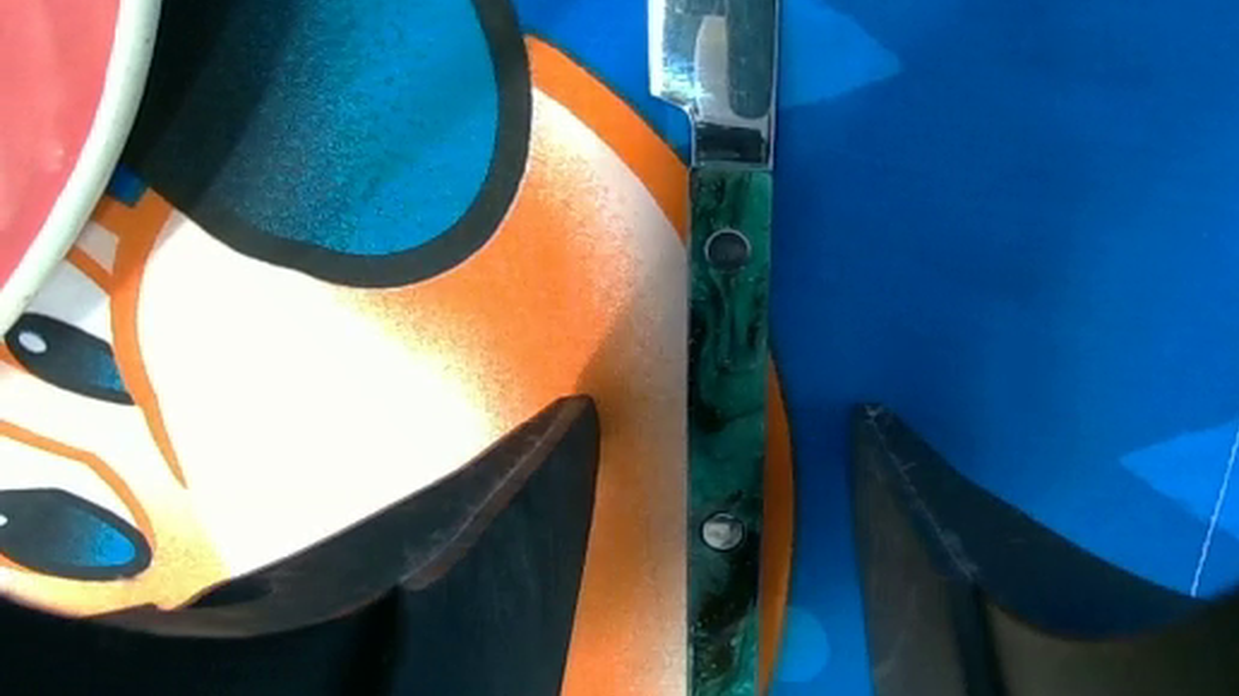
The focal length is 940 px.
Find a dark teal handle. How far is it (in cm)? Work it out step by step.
Pixel: (728, 200)
Edge pixels: (691, 485), (763, 486)
Apparent span = √((763 - 691)² + (486 - 485)²) = 72 px
Physical span ≈ 1.1 cm
Depth = focal length · physical span / apparent span = 940 · 1.1 / 72 = 14.4 cm
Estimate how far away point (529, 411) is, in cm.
14.8
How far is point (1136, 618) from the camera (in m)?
0.066
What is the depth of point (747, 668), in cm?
15.8
